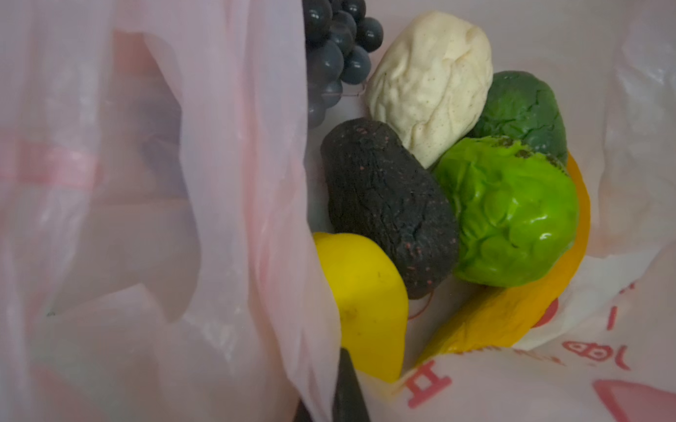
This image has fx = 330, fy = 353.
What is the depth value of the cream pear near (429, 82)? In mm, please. Estimated at 162 mm.
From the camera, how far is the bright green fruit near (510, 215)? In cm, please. I'd say 14.7 cm.
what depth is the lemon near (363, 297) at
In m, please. Around 0.110 m.
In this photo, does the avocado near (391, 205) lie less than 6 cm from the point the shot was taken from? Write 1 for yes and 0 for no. 0
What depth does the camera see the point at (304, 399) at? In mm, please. It's about 75 mm away.
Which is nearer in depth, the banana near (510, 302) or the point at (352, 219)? The point at (352, 219), I think.
